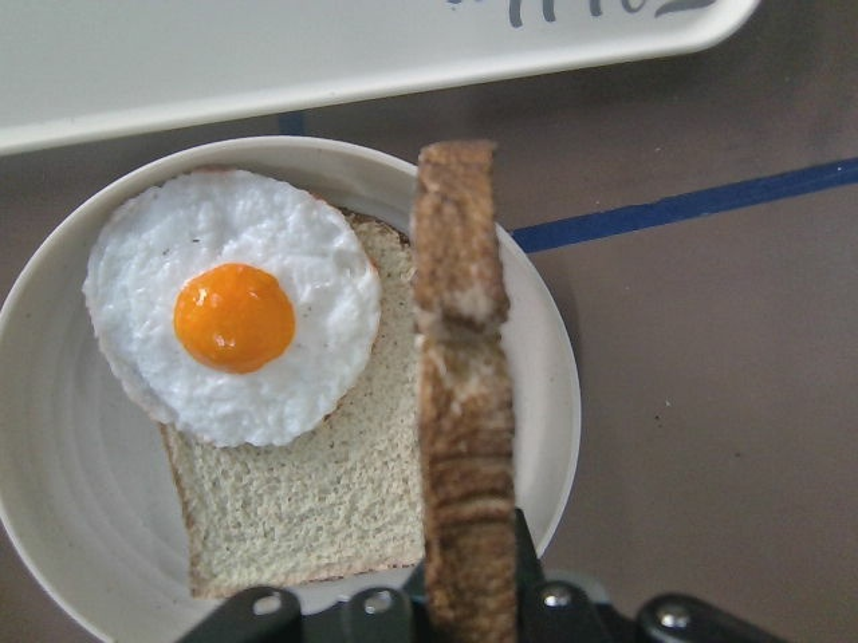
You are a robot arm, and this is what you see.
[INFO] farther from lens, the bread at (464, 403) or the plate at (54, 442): the plate
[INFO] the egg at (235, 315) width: 9.2 cm
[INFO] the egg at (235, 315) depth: 18.8 cm
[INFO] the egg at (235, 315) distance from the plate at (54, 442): 8.3 cm
